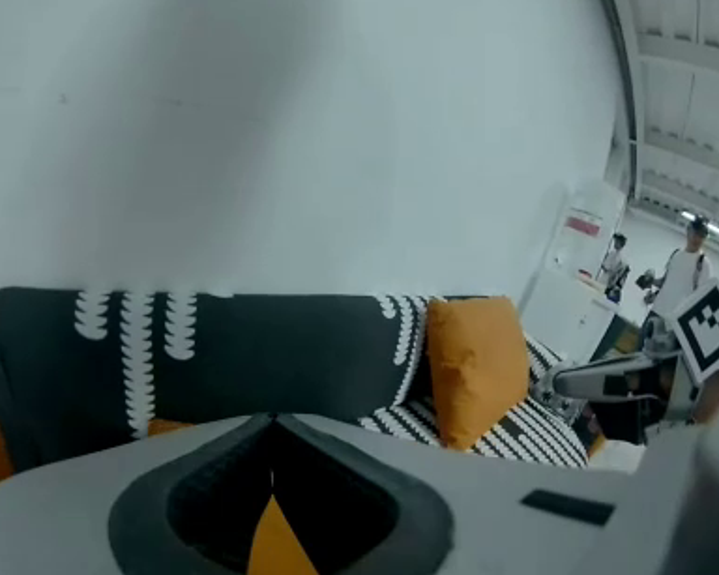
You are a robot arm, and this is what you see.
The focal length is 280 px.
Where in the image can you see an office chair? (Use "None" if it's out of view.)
None
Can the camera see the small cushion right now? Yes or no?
yes
